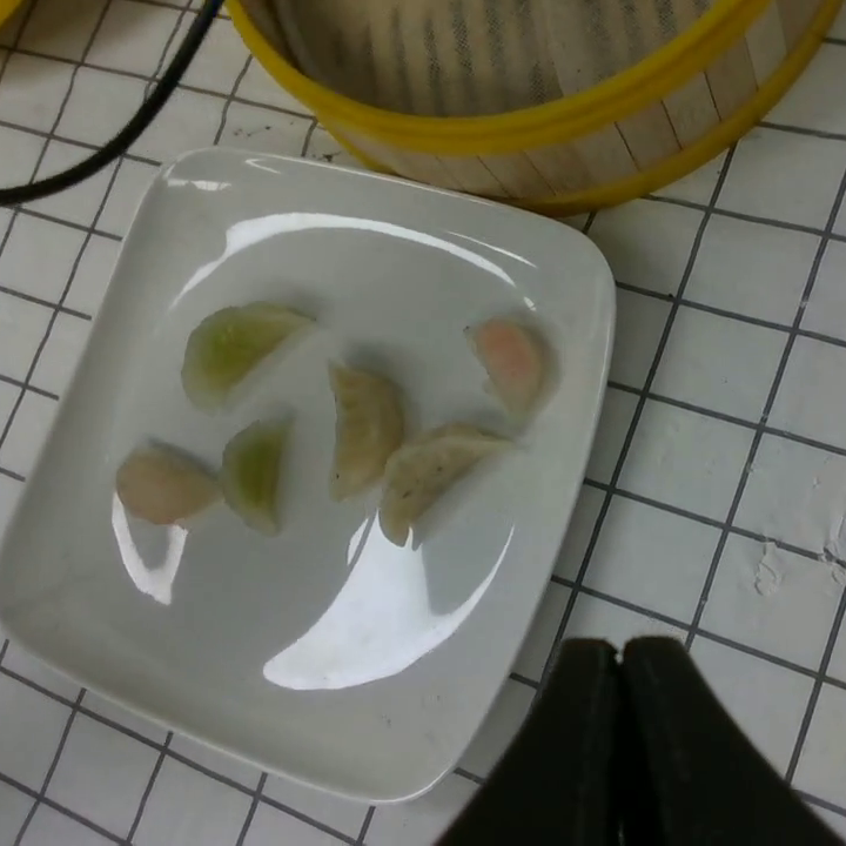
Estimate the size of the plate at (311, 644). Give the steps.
Actual span ≈ 23.8 cm
Edge pixels: (202, 742), (425, 187)
Span in pixels = √((425 - 202)² + (742 - 187)²) = 598 px
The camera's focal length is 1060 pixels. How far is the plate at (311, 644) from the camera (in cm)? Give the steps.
Depth = focal length · actual span / span in pixels = 1060 · 23.8 / 598 = 42.2 cm
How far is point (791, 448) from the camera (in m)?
0.391
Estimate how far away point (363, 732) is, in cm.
40.9
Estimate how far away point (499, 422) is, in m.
0.422
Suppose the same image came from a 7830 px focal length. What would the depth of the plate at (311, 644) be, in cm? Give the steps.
Depth = focal length · actual span / span in pixels = 7830 · 23.8 / 598 = 311.6 cm
